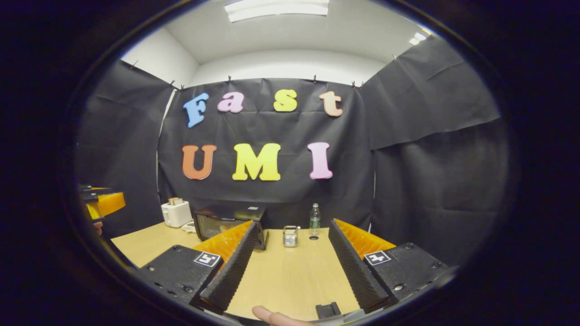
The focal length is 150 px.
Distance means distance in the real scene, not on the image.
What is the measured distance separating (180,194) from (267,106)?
1.077 metres

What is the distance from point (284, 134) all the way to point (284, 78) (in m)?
0.676

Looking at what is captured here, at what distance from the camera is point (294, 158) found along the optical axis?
1.070 m

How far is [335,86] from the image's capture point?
119.8 centimetres

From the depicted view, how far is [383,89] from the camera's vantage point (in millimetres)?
829

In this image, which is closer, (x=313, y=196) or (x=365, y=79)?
(x=313, y=196)

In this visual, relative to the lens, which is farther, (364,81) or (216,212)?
(364,81)

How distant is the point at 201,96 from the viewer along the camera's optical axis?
969 mm

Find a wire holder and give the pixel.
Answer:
(290, 235)

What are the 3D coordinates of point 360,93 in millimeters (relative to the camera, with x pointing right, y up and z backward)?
(708, 842, -1190)

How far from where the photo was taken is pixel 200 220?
56.3 centimetres

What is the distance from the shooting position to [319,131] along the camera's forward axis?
1.123 meters

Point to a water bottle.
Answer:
(315, 216)

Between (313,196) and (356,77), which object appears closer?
(313,196)

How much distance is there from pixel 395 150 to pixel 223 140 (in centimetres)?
124.1

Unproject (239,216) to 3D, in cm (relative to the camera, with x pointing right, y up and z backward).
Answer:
(-23.6, -26.3, -61.0)

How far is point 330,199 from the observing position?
103.7 centimetres

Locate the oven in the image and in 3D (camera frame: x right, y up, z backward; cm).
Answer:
[226, 220], at (-28.4, -27.4, -56.0)

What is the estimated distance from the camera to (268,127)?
3.596ft

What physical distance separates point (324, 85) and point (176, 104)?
4.603 ft
